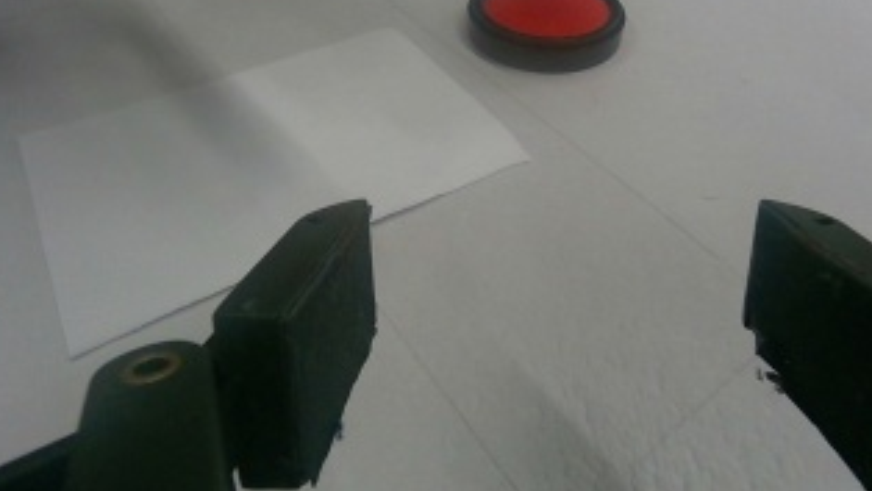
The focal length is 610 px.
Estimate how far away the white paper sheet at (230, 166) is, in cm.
20.4
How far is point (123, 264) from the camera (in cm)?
17.5
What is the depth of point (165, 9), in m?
0.27
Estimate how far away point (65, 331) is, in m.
0.16
